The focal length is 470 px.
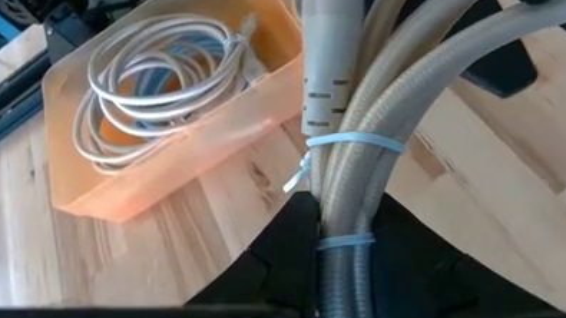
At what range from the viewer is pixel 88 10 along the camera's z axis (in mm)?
540

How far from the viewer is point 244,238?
38.5cm

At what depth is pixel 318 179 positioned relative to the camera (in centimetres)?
9.3

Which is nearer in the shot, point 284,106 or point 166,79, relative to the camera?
point 284,106

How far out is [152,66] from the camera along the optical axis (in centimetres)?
45.6

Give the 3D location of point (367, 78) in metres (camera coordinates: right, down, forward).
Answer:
(0.017, -0.016, 0.092)

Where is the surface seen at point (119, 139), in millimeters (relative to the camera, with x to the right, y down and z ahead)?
(-153, -18, 440)

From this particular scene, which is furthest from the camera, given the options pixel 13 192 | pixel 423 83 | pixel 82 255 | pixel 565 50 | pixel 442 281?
pixel 13 192

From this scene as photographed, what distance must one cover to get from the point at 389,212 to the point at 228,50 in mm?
350

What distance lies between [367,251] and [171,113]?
313 millimetres

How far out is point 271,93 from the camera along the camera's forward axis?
377mm

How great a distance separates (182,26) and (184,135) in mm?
136

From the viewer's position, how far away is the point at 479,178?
327 millimetres

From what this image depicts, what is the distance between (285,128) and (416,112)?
1.074ft

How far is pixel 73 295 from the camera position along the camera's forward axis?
1.423ft

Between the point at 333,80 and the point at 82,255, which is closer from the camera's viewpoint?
the point at 333,80

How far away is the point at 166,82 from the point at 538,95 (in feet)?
1.075

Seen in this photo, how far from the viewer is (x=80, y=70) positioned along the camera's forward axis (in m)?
0.487

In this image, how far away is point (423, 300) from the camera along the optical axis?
0.065 m

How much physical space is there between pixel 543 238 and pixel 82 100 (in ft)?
1.417

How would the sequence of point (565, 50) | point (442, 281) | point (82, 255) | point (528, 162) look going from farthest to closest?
1. point (82, 255)
2. point (565, 50)
3. point (528, 162)
4. point (442, 281)

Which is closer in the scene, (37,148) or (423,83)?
(423,83)

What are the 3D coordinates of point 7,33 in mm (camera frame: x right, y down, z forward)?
(-897, -410, 1522)
